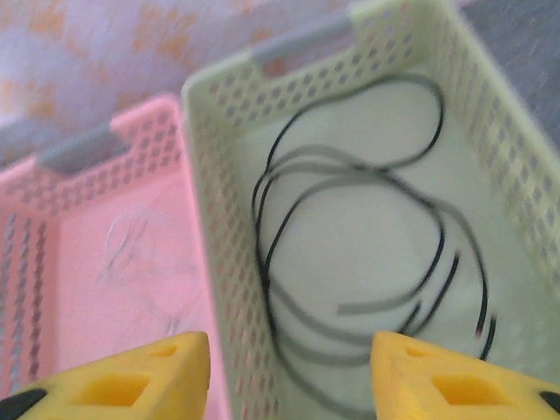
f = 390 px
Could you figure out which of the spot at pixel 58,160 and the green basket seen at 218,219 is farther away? The spot at pixel 58,160.
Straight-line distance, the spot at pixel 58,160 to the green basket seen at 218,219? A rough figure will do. Roughly 0.17m.
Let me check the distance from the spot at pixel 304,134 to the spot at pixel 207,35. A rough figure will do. Roughly 0.12m.
